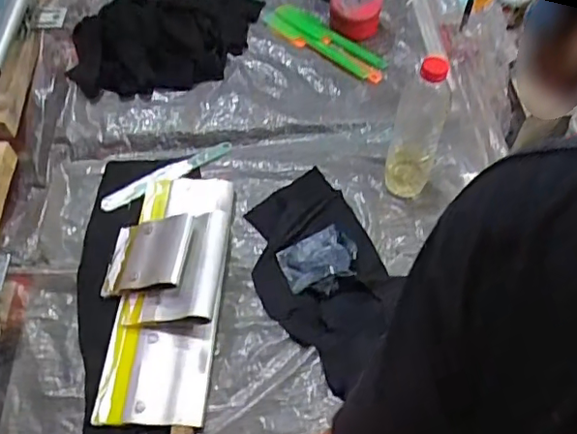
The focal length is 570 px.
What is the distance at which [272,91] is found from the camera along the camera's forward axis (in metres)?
0.952

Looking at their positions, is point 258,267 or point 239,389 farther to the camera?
point 258,267

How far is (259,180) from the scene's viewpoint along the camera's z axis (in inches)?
33.79

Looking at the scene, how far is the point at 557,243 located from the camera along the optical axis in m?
0.248

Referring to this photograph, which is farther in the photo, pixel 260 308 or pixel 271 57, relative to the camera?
pixel 271 57

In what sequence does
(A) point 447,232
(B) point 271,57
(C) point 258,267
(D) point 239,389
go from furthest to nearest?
(B) point 271,57
(C) point 258,267
(D) point 239,389
(A) point 447,232

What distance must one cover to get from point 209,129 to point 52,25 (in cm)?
38.6

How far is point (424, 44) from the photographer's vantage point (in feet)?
3.381

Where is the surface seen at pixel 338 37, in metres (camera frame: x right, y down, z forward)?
(0.090, -0.324, 1.032)

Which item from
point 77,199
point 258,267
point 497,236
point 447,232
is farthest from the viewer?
point 77,199

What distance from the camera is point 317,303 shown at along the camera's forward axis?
29.10 inches

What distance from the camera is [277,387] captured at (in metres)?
0.675

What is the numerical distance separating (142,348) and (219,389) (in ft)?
0.361

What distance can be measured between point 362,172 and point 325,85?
186 millimetres

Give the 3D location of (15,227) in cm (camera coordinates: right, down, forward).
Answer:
(-38.8, 1.4, 81.3)

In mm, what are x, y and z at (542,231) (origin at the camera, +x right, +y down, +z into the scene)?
(112, 6, 252)

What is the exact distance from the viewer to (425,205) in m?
0.831

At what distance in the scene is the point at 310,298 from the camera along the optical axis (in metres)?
0.746

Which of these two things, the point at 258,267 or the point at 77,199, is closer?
the point at 258,267

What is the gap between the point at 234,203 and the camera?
2.758 feet

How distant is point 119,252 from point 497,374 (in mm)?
602

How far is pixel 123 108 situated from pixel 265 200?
1.027ft

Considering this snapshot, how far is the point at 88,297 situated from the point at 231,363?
9.18 inches
